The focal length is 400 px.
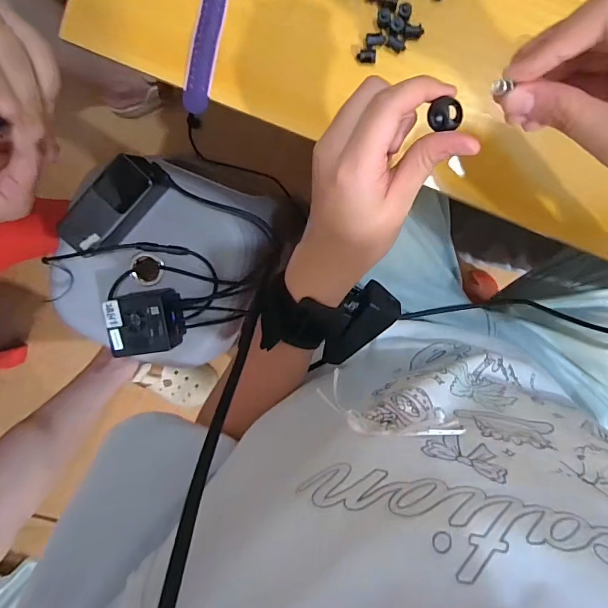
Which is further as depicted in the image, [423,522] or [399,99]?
[399,99]

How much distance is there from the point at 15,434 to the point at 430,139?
685 millimetres

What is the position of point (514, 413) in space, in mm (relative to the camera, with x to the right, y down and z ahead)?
(131, 65, 243)

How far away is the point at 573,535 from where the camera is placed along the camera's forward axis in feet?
0.496

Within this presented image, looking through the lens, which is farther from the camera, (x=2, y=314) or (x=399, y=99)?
(x=2, y=314)

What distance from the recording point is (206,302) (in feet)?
1.811

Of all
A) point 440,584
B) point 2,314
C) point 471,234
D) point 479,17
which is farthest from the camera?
point 2,314

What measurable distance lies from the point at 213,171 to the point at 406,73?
52.2 cm

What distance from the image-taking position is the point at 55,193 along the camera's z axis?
81.8 cm

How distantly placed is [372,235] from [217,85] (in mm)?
179

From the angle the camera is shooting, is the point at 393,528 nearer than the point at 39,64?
Yes

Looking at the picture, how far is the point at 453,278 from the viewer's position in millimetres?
407

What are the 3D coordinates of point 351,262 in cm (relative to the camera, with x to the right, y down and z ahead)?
(3.1, -2.8, 24.6)

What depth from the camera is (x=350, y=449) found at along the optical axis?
18.9 cm

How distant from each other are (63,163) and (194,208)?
0.487m

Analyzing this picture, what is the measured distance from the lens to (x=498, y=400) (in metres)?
0.257

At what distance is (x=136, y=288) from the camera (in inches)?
22.24

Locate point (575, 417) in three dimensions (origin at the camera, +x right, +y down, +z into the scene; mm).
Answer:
(173, 70, 246)

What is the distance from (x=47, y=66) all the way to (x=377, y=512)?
335 mm

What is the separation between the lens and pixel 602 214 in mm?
295

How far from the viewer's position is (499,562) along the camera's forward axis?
146 millimetres

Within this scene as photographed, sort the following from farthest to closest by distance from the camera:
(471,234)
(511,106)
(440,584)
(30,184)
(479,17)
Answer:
(471,234)
(30,184)
(479,17)
(511,106)
(440,584)

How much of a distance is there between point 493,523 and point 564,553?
0.024 m
